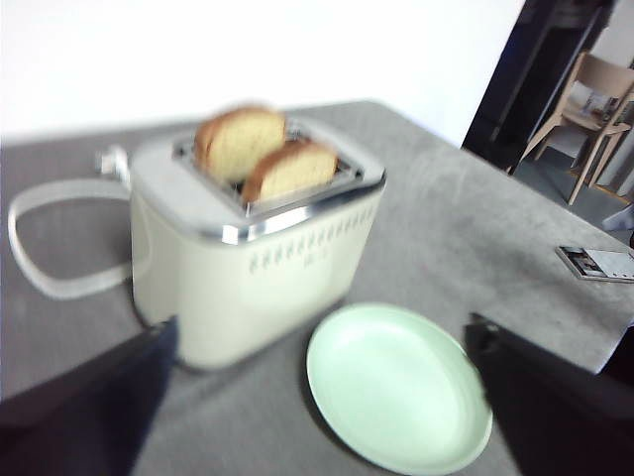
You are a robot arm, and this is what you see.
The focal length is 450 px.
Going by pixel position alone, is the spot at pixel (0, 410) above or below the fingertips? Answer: below
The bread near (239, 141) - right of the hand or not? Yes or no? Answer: no
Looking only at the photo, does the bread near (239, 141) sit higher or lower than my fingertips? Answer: higher
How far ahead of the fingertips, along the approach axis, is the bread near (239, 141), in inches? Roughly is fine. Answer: 13
